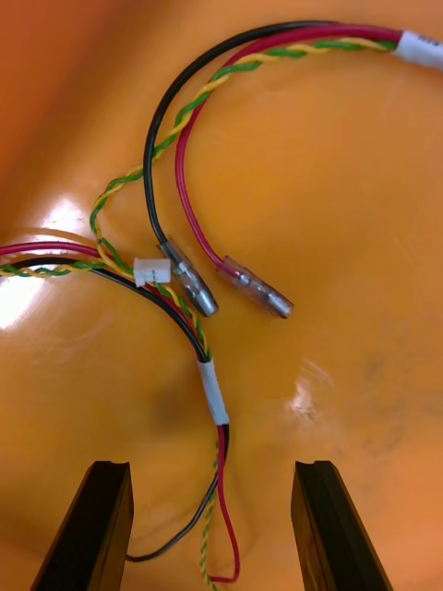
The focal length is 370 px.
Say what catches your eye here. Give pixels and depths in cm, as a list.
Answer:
- white sleeve (214, 391): 10.8 cm

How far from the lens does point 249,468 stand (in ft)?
0.423

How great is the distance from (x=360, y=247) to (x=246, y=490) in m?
0.098

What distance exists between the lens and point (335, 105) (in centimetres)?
7.9

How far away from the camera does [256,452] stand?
0.411 ft

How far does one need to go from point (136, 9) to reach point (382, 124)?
5.7cm

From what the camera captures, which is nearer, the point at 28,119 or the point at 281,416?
the point at 28,119

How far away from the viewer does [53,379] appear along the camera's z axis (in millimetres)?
112

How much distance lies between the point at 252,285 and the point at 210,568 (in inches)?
5.47

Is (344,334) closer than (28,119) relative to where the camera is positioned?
No

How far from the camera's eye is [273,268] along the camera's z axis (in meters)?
0.095

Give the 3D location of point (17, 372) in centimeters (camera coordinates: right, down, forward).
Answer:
(-6.0, 2.4, 11.1)

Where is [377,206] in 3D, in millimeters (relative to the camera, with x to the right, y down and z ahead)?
(40, -22, 88)

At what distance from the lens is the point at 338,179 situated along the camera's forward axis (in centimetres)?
8.5

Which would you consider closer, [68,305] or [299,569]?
[68,305]

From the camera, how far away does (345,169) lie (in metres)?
0.084

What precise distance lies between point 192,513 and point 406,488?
81 mm

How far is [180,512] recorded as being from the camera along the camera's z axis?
14.0cm
